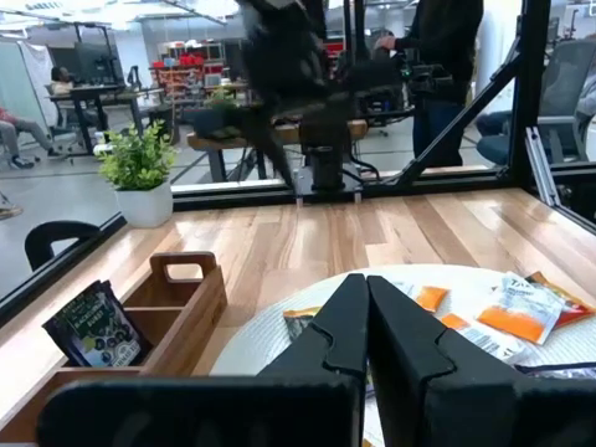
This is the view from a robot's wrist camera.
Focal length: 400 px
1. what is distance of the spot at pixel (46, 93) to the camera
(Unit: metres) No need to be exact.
4.36 metres
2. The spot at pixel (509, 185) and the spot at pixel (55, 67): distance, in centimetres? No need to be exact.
484 centimetres
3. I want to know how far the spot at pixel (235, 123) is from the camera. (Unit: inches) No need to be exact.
14 inches
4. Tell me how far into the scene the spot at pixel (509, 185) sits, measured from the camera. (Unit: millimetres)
731 millimetres
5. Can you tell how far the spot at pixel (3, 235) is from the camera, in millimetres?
3249 millimetres
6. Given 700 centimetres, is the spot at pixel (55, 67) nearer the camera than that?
yep
